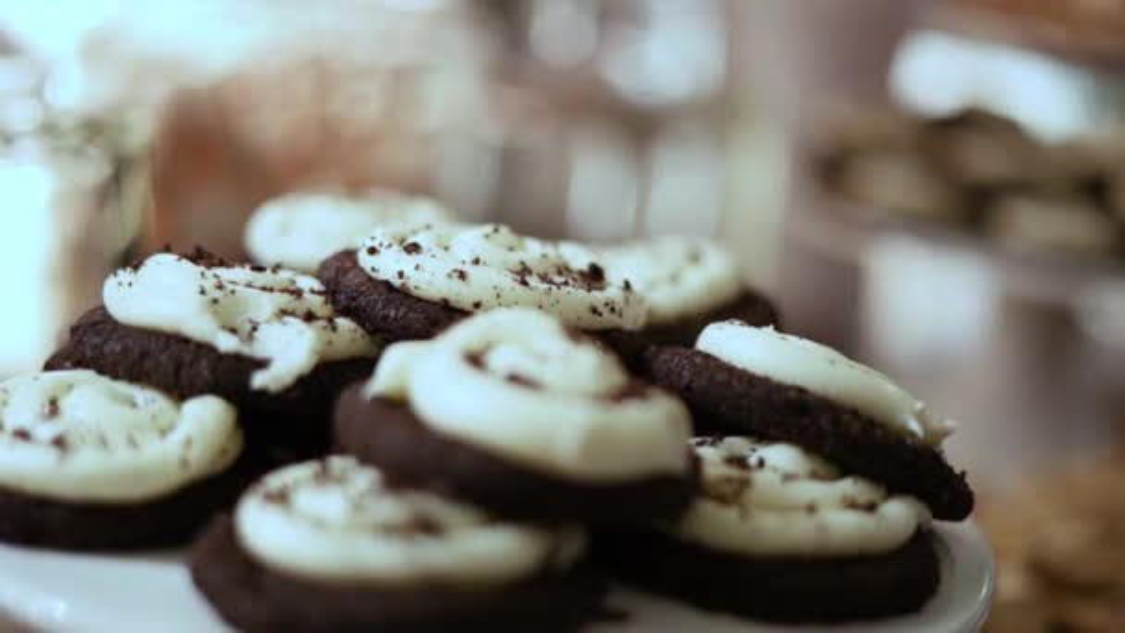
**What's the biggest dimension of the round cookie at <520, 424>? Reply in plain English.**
The span of the round cookie at <520, 424> along its longest direction is 6.6 centimetres.

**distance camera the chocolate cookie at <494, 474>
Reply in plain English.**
The chocolate cookie at <494, 474> is at a depth of 38.1 centimetres.

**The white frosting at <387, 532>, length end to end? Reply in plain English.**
Measured along its longest side, the white frosting at <387, 532> is about 6.4 centimetres.

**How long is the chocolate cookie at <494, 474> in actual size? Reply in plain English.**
Judging from the image, the chocolate cookie at <494, 474> is about 6.6 centimetres long.

